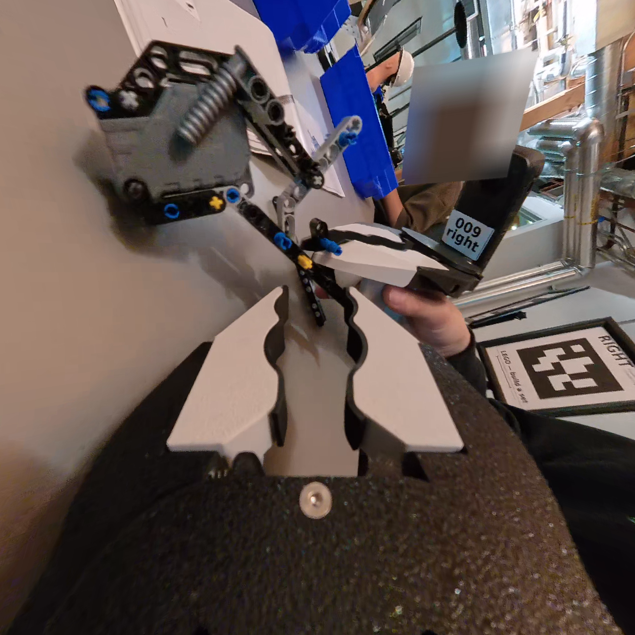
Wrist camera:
Checking: how far is pixel <234, 333> from my camera right now? 0.1 m
What's the range from the camera to pixel <629, 34>? 2.3 m
I'm trying to tell which is farther from the camera, pixel <611, 57> or pixel <127, 394>. pixel <611, 57>
Depth to pixel <502, 250>, please. 3.6 m
between pixel <353, 248> and pixel <563, 304> which is further from camera pixel <563, 304>
What's the spatial distance between pixel <502, 250> and pixel <234, 333>? 4.5 m
